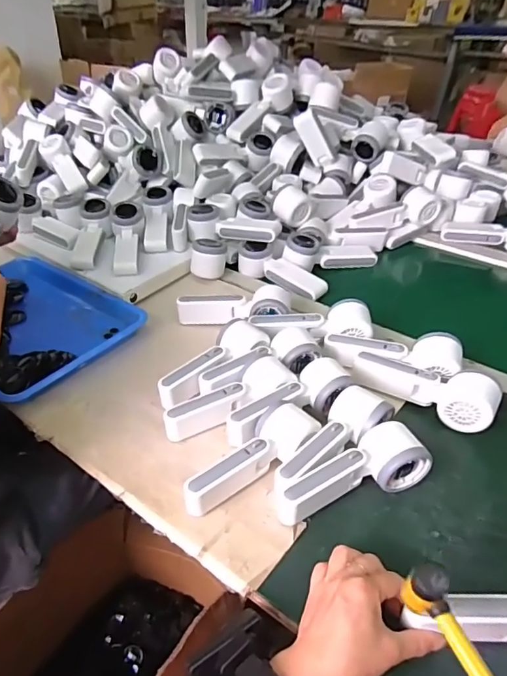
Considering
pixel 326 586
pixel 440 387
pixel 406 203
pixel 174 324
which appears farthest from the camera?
pixel 406 203

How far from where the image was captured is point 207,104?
1082 millimetres

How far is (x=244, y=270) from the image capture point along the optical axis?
2.836ft

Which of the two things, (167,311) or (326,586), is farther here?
(167,311)

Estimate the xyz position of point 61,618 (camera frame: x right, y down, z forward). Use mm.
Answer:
(-353, 514, 773)

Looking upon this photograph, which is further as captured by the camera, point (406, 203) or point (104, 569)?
point (406, 203)

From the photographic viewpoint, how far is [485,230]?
0.967m

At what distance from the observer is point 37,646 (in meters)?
0.736

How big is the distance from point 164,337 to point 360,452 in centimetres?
34.7

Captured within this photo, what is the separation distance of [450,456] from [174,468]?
0.313 m

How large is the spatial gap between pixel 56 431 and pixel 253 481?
25.1cm

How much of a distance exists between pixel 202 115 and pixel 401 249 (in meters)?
0.497

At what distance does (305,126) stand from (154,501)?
787mm

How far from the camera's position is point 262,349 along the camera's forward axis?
2.025 feet

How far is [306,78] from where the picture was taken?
3.609 ft

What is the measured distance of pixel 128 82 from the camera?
1.081m

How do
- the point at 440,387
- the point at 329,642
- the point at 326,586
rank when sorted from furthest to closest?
the point at 440,387 → the point at 326,586 → the point at 329,642

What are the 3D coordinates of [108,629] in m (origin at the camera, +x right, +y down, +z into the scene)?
(-0.289, 0.581, 0.846)

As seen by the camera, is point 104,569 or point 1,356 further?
point 104,569

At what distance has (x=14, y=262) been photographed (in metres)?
0.844

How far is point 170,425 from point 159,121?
72.7 centimetres

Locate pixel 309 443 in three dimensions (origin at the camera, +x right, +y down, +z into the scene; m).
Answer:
(0.056, 0.114, 0.499)

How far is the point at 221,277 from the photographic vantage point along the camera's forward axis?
0.848 meters
